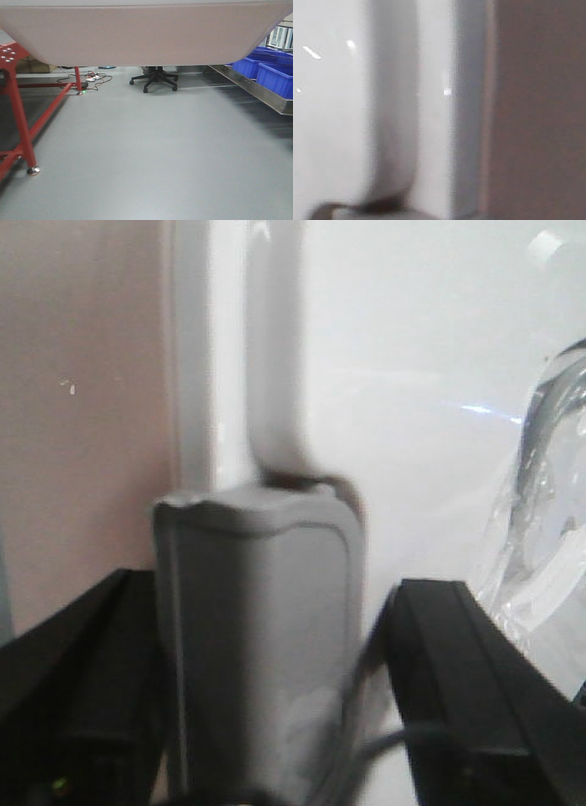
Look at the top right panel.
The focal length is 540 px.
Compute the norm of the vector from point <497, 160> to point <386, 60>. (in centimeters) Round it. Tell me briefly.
distance from point <497, 160> to point <386, 60> is roughly 3 cm

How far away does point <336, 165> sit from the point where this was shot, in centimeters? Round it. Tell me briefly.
The distance from the camera to point <336, 165> is 9 cm.

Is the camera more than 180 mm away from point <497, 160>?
Nope

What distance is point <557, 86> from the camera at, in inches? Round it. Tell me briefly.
The depth of point <557, 86> is 4 in.

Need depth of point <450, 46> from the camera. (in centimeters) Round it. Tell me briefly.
From the viewpoint of this photo, point <450, 46> is 8 cm away.

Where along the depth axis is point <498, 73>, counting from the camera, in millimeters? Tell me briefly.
Point <498, 73> sits 88 mm from the camera.

